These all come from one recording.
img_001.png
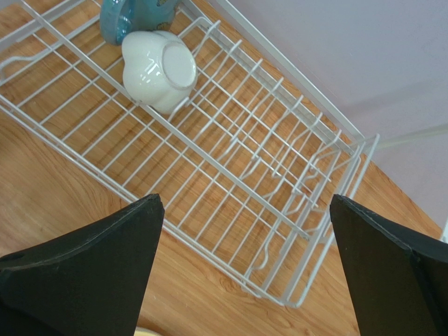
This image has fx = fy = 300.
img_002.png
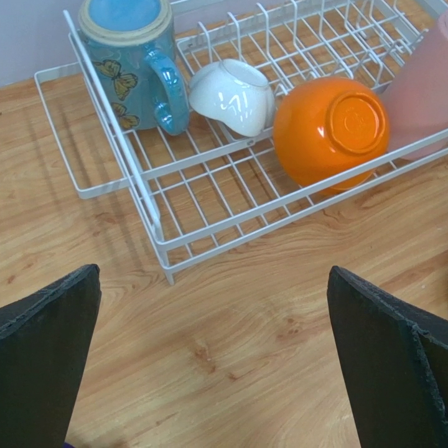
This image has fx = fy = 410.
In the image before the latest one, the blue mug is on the left.
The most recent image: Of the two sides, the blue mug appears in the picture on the left.
